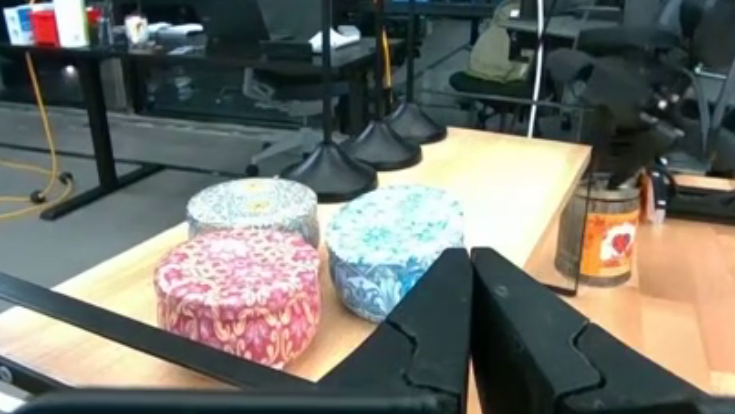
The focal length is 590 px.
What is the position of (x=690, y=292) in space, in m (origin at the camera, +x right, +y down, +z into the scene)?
(0.315, 0.084, 0.557)

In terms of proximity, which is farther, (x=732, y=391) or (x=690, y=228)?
(x=690, y=228)

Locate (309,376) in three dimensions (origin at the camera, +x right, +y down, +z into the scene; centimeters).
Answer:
(-2.2, 6.4, 23.1)

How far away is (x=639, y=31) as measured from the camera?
48.0 cm

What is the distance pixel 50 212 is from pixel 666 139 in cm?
274.2

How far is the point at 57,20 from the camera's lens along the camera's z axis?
91.22 inches

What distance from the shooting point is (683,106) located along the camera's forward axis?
0.476 metres

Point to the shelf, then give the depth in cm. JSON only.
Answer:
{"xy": [506, 179], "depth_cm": 42.8}

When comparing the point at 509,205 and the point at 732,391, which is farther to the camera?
the point at 732,391

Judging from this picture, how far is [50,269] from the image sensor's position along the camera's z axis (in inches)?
89.01

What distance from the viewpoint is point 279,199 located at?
29.1 centimetres

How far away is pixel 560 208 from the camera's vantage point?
388mm

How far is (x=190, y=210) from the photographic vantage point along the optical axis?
28.3cm

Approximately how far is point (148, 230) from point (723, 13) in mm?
2445

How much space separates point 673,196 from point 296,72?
1641 millimetres

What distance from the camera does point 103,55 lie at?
2256 mm

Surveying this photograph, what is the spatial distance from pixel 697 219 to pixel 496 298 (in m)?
0.734
